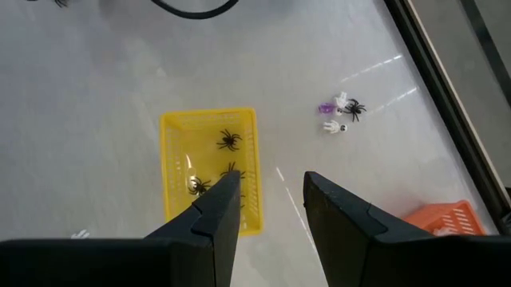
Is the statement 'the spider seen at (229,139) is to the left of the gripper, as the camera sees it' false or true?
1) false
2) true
2)
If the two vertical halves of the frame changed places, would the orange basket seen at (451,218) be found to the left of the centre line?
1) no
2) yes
2)
